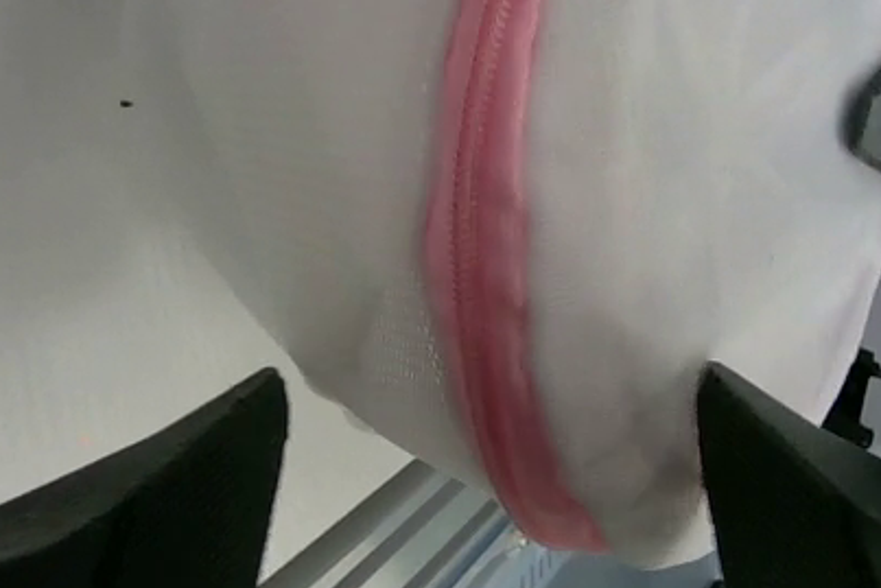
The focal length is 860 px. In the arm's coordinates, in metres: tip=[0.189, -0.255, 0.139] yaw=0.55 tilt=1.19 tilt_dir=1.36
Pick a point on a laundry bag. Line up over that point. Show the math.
Laundry bag: at (506, 31)
Where the gripper would land: (33, 317)
Gap right in the image ≈ -0.017 m (measured parallel to the ground, though from here the point appears right of the landing spot)
Gap up in the image ≈ 0.057 m
Image right, in the arm's axes = (cos(yaw), sin(yaw)) = (cos(0.55), sin(0.55)) = (0.853, 0.523)
Image up, in the arm's axes = (-sin(yaw), cos(yaw)) = (-0.523, 0.853)
Move = gap right × image right + gap up × image up = -0.017 × (0.853, 0.523) + 0.057 × (-0.523, 0.853) = (-0.044, 0.040) m
New position = tip + move = (0.189, -0.255) + (-0.044, 0.040) = (0.145, -0.215) m
Distance to move = √((-0.044)² + 0.040²) = 0.059 m
Lined up already (within 0.02 m)? 0.059 ≥ 0.02, so no
